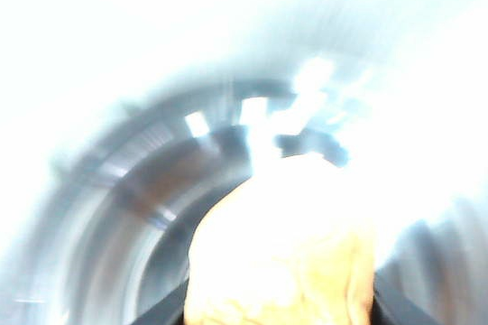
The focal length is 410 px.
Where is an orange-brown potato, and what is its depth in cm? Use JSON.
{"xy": [278, 301], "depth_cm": 8.2}
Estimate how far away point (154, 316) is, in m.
0.096
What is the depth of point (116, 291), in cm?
26.1
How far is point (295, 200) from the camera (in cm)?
9.2
